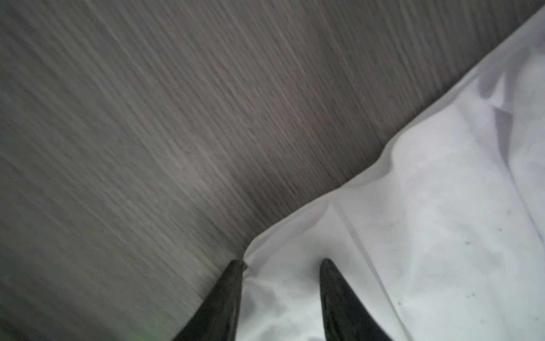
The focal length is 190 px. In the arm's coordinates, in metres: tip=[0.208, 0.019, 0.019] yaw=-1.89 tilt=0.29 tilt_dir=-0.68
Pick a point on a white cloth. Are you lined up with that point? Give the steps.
White cloth: at (430, 231)
Spot straight below the gripper: (272, 255)
Offset right in the picture ≈ 0.090 m
Offset up in the picture ≈ 0.013 m
Picture right, in the arm's axes = (cos(yaw), sin(yaw)) = (cos(-1.89), sin(-1.89)) = (-0.314, -0.949)
Picture up, in the arm's axes = (-sin(yaw), cos(yaw)) = (0.949, -0.314)
Move = offset right * picture right + offset up * picture up = 0.090 * (-0.314, -0.949) + 0.013 * (0.949, -0.314) = (-0.016, -0.089) m
New position = tip + move = (0.208, 0.019) + (-0.016, -0.089) = (0.192, -0.070) m
Distance to move = sqrt((-0.016)^2 + (-0.089)^2) = 0.090 m
Lined up (within 0.02 m)? 0.090 >= 0.02, so no
